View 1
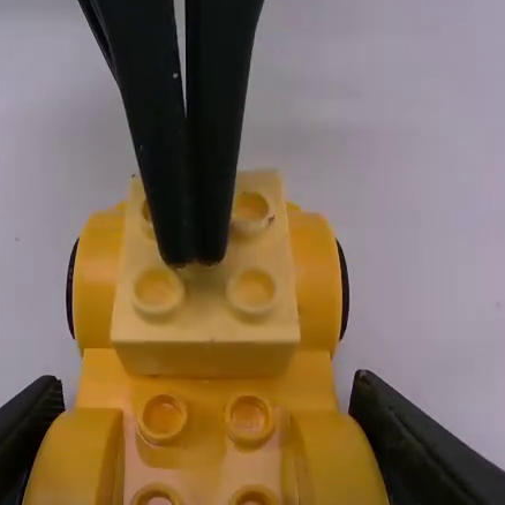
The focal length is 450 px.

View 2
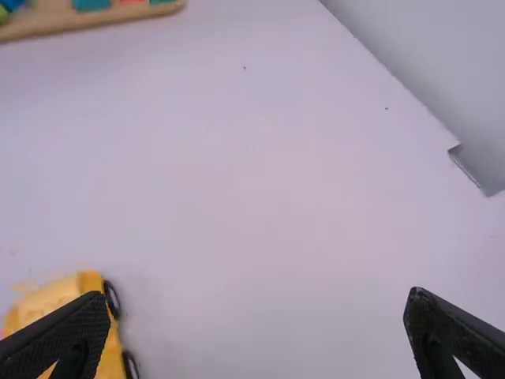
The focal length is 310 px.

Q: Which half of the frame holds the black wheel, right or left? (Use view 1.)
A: left
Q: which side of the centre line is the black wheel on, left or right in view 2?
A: left
